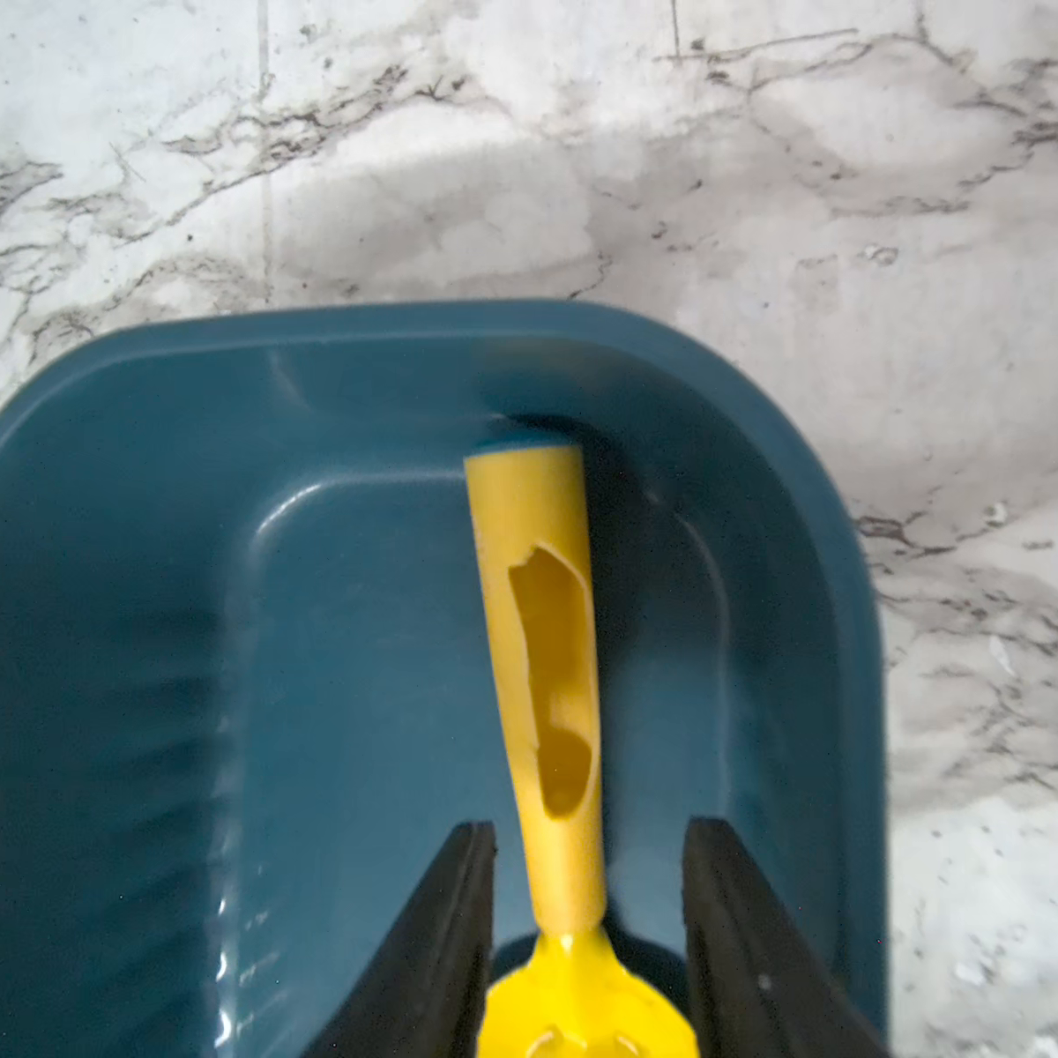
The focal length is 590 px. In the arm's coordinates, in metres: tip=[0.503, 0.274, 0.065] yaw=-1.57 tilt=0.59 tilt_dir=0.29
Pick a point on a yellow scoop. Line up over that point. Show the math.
Yellow scoop: at (572, 1004)
Spot straight below the gripper: (606, 792)
Offset right in the picture ≈ -0.010 m
Offset up in the picture ≈ -0.048 m
Picture right, in the arm's axes = (cos(yaw), sin(yaw)) = (cos(-1.57), sin(-1.57)) = (0.001, -1.000)
Picture up, in the arm's axes = (-sin(yaw), cos(yaw)) = (1.000, 0.001)
Move = offset right × picture right + offset up × picture up = -0.010 × (0.001, -1.000) + (-0.048) × (1.000, 0.001) = (-0.048, 0.010) m
Goal = tip + move = (0.503, 0.274) + (-0.048, 0.010) = (0.455, 0.284) m
Length of the move = √((-0.048)² + 0.010²) = 0.049 m
Lined up before moving (within 0.02 m)? 0.049 ≥ 0.02, so no
